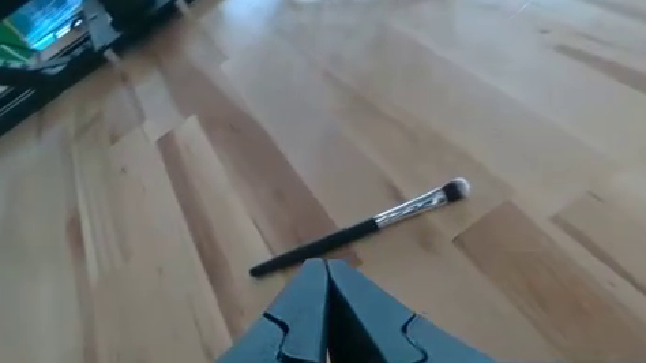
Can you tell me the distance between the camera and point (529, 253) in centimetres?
22.7

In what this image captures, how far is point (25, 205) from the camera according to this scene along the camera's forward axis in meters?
0.41

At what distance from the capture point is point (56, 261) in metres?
0.35

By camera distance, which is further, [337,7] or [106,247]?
[337,7]

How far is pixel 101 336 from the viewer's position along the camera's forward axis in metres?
0.28

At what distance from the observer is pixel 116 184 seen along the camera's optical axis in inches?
14.94

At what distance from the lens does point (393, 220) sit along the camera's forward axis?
10.35 inches

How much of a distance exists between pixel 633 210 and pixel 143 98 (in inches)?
16.43

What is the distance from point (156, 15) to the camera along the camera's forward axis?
53.0cm

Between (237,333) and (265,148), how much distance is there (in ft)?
0.47

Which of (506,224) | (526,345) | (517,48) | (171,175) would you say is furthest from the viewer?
(171,175)

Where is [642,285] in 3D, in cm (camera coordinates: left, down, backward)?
(-14.0, 4.6, -20.2)

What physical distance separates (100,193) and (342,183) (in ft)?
0.76

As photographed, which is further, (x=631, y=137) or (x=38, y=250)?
(x=38, y=250)

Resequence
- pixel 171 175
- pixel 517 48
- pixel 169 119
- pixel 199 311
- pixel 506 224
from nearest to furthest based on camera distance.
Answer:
pixel 506 224, pixel 199 311, pixel 517 48, pixel 171 175, pixel 169 119

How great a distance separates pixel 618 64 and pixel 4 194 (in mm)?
541

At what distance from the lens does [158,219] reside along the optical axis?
33.3 centimetres

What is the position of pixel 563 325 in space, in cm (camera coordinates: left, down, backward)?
(-10.7, 6.4, -20.3)

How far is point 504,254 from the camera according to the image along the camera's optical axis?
0.23m

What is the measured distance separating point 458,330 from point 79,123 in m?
0.44

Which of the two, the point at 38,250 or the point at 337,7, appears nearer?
the point at 38,250

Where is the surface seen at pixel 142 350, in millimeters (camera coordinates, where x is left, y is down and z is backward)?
(114, 107, -267)

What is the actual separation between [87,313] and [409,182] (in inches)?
9.50
